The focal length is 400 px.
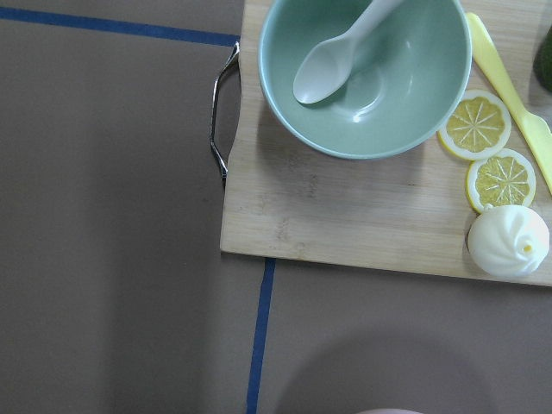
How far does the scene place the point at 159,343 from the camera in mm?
345

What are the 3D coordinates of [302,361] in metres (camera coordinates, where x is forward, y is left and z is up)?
(0.346, -0.022, -0.135)

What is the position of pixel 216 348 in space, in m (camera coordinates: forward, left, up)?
(0.345, 0.052, -0.123)

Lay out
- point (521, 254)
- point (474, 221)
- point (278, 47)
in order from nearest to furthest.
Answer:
point (278, 47)
point (521, 254)
point (474, 221)

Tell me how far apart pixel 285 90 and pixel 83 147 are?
0.18m

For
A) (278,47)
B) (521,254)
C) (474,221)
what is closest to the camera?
(278,47)

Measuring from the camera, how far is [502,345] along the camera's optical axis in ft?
1.13

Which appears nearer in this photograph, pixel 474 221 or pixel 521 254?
pixel 521 254

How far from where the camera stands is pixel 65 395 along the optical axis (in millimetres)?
347

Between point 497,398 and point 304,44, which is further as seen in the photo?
point 497,398

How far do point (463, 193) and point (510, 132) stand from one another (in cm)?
6.3

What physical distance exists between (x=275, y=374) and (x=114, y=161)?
0.23 metres

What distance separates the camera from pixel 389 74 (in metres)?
0.31

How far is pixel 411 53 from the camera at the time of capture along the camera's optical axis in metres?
0.30

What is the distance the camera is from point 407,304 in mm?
344

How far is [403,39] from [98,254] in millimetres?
301

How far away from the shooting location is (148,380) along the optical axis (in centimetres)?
34.6

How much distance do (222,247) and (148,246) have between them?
65 millimetres

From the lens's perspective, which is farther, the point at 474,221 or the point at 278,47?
the point at 474,221

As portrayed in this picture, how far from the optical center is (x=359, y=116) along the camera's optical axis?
12.24 inches

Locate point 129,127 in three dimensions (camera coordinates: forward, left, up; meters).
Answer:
(0.339, 0.125, 0.067)

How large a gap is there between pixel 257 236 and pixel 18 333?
225mm

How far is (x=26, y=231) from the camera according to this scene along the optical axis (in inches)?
13.46
